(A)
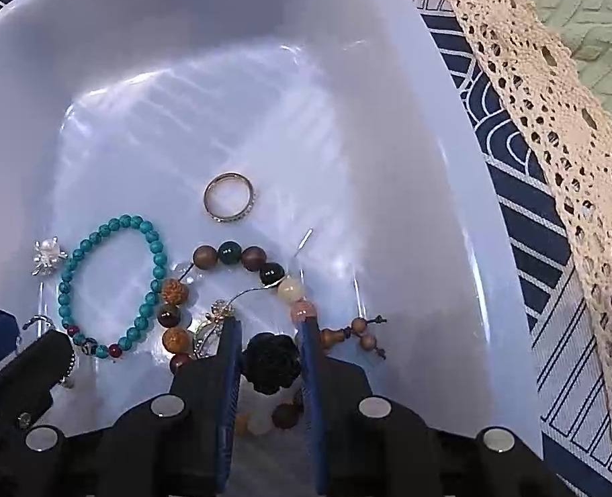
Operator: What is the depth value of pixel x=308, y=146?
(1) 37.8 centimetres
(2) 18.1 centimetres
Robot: 2
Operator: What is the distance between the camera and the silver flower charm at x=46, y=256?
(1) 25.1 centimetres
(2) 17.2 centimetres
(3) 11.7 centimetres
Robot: 2
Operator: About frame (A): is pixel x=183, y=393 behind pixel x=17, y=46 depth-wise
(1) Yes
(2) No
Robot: 2
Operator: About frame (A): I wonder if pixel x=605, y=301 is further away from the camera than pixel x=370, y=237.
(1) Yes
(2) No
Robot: 2
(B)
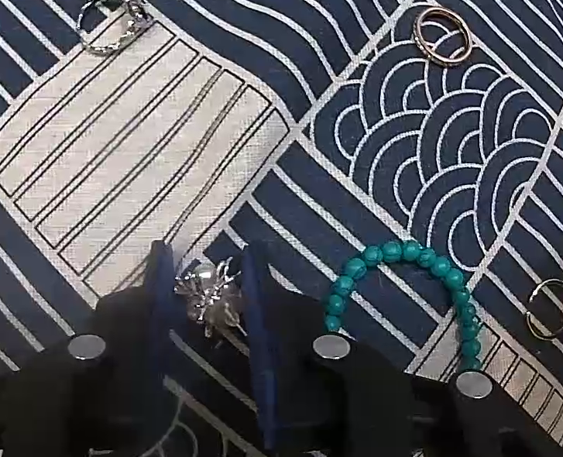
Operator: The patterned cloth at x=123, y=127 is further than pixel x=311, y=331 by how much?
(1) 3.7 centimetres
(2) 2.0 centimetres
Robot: 1
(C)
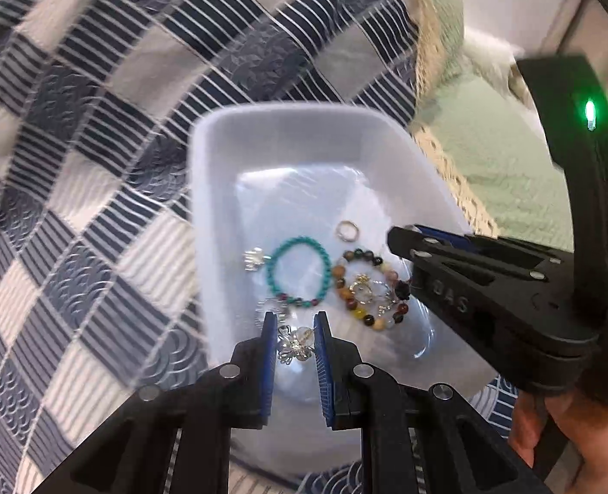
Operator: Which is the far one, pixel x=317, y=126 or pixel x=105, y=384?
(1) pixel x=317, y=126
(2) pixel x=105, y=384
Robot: 1
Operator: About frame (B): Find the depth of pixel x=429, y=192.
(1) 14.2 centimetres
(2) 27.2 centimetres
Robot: 1
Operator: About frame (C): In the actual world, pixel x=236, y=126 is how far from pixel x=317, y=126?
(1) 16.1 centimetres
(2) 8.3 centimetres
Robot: 2
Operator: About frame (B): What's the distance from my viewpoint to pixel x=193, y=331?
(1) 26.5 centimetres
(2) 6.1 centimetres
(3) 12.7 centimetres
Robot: 3
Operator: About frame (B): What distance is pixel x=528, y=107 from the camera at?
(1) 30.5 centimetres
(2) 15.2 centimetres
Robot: 2
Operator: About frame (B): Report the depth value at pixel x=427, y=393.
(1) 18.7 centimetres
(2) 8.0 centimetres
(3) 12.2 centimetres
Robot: 2
